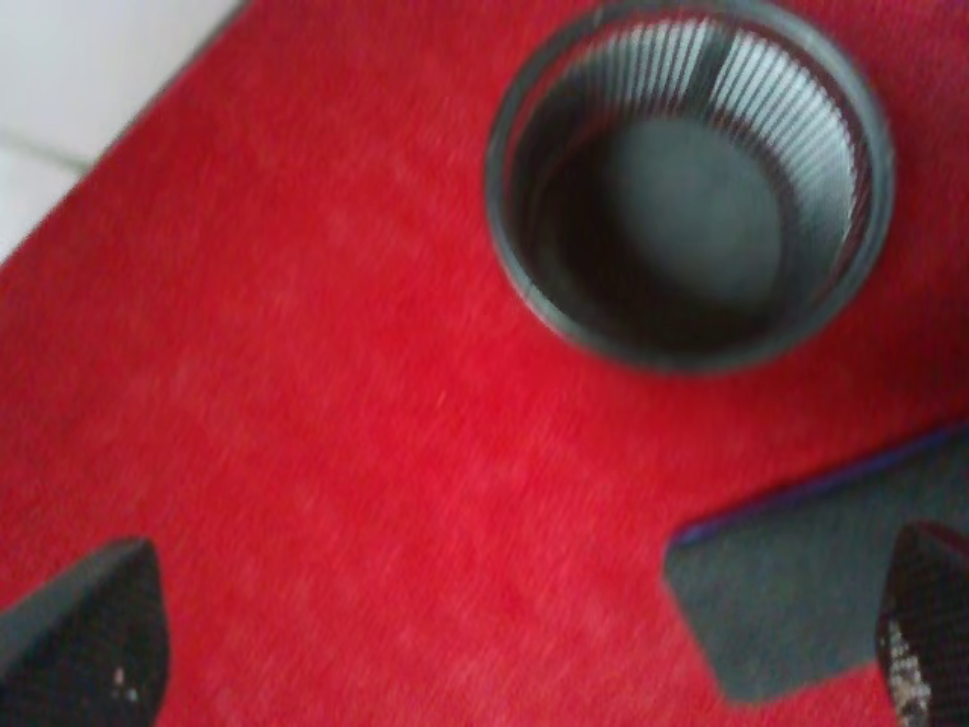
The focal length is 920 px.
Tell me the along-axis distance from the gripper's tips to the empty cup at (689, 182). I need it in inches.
6.8 inches
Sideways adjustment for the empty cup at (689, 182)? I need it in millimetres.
right 56 millimetres
